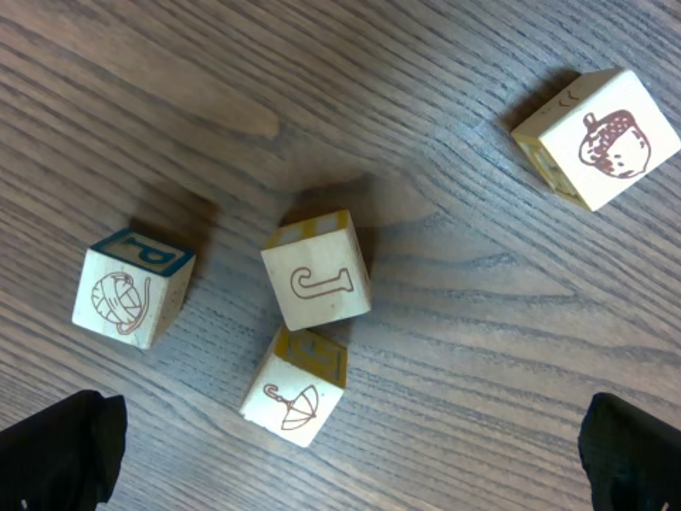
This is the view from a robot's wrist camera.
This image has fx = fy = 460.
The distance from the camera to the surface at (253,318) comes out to 19.2 cm.
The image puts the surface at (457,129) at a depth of 16.5 cm.
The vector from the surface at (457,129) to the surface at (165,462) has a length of 19.8 cm.
